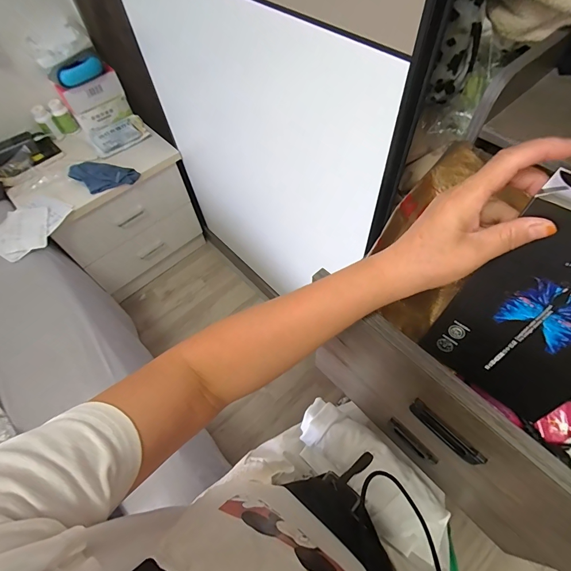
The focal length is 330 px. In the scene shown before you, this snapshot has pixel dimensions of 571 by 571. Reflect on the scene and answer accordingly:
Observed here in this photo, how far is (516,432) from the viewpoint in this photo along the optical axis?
25.6cm

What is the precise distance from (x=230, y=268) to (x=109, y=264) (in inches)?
18.62

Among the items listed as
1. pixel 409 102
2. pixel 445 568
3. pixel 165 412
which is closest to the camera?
pixel 165 412

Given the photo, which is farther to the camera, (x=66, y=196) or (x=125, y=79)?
(x=125, y=79)

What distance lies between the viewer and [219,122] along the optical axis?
1144 mm

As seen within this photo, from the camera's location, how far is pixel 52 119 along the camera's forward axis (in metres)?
1.048

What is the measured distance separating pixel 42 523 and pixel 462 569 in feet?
3.694

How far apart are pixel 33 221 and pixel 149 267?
17.70 inches

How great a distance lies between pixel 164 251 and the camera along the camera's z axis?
1.325m

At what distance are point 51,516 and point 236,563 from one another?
13.2 centimetres

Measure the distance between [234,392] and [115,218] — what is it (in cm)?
94.5

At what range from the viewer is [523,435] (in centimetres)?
25.4

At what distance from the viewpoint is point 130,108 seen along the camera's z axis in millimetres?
1152

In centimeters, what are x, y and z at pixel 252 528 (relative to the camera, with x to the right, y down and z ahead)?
(-2.8, 20.5, 28.0)

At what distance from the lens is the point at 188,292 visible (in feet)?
4.574

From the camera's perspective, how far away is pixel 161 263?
4.489ft

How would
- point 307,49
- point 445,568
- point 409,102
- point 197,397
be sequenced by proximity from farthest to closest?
point 307,49, point 445,568, point 409,102, point 197,397

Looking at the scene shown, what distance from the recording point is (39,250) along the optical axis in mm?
905

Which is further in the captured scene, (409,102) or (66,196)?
(66,196)

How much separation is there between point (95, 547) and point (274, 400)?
0.946 meters

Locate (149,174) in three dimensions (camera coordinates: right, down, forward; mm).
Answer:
(-432, -352, 1051)

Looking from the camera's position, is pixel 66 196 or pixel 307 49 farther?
pixel 307 49

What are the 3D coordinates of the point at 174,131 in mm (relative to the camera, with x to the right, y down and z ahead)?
(-349, -485, 1048)
